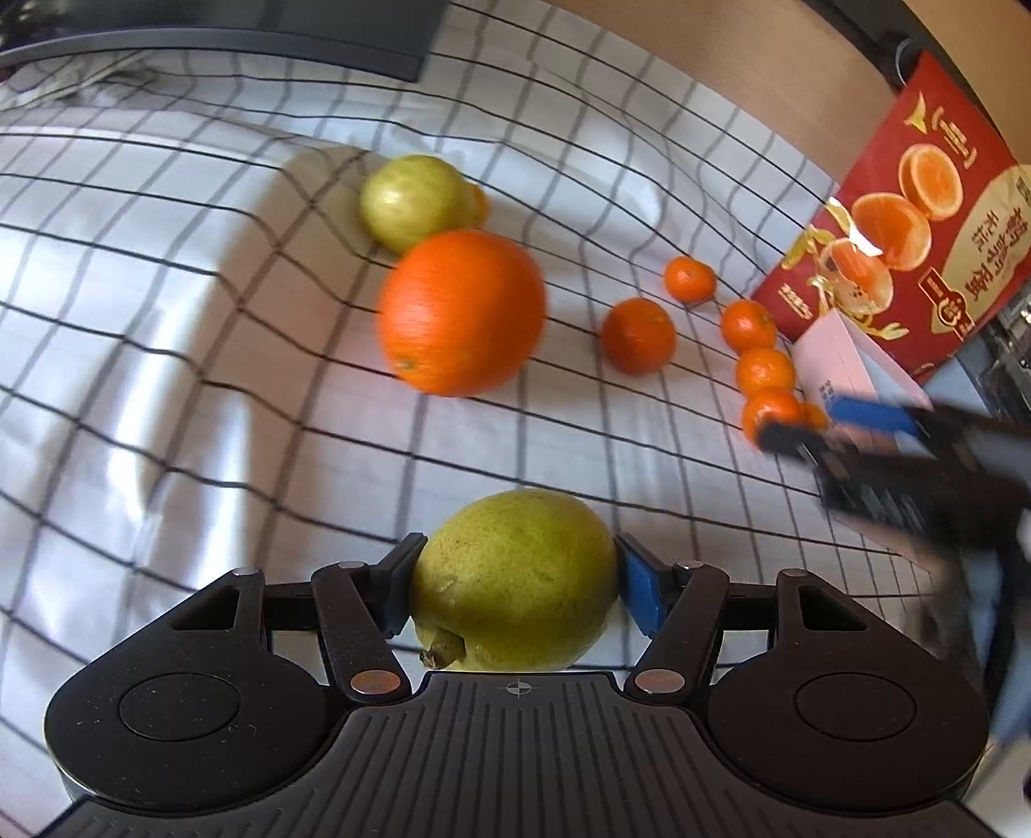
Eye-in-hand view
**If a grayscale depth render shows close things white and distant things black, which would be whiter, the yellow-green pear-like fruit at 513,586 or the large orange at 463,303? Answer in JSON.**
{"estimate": "the yellow-green pear-like fruit"}

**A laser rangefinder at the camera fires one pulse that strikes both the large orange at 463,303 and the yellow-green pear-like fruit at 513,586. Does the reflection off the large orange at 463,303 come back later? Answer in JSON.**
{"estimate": "yes"}

